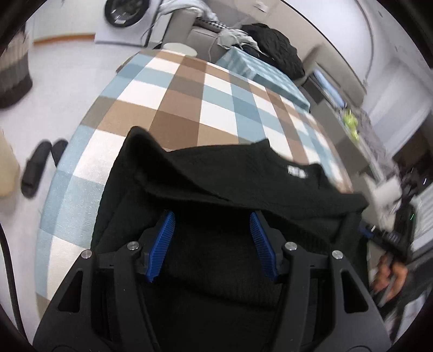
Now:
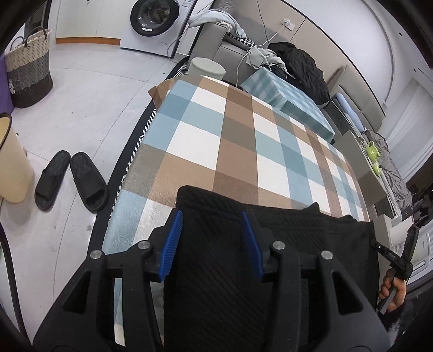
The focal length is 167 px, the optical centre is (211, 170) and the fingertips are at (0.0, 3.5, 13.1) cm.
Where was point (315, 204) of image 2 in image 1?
[265, 141]
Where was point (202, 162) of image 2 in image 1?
[146, 105]
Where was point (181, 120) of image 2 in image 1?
[134, 79]
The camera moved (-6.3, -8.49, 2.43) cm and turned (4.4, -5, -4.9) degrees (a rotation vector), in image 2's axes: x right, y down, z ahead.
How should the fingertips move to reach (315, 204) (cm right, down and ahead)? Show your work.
Match in image 1: (265, 141)
Lens distortion: too large to triangulate
Depth ≈ 25.7 cm
Right of the camera ≈ 18.9 cm
Down from the camera ≈ 6.2 cm
From the fingertips = (right, down, depth) - fingertips = (18.9, 6.2, 25.7) - (0.0, 3.5, 13.1) = (18.9, 2.7, 12.6) cm
Between the fingers? no
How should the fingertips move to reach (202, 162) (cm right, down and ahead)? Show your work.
Match in image 1: (146, 105)
Lens distortion: too large to triangulate
Depth ≈ 23.5 cm
Right of the camera = (x - centre x) × depth / focal length = (202 - 211) × 23.5 / 167 = -1.3 cm
Down from the camera = (y - centre y) × depth / focal length = (162 - 170) × 23.5 / 167 = -1.1 cm
From the fingertips = (right, down, depth) - fingertips = (-1.3, -1.1, 23.5) - (0.0, 3.5, 13.1) = (-1.3, -4.6, 10.4) cm
Between the fingers? no
